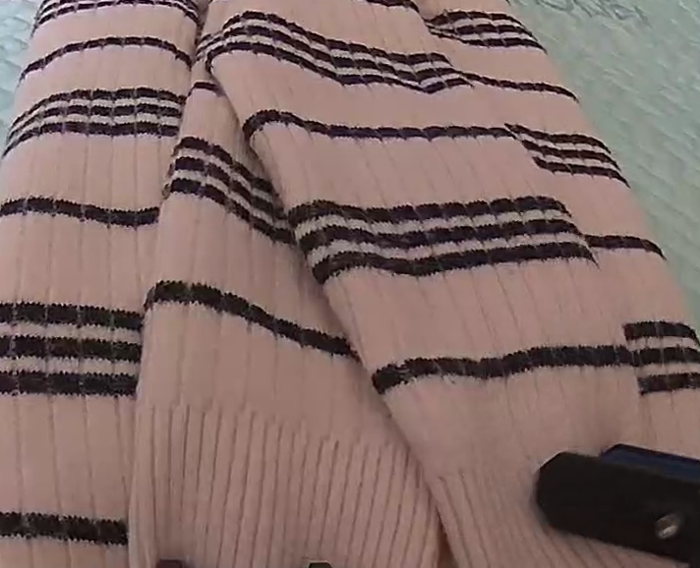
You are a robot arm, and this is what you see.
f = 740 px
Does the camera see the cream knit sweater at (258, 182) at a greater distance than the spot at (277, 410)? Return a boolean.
True
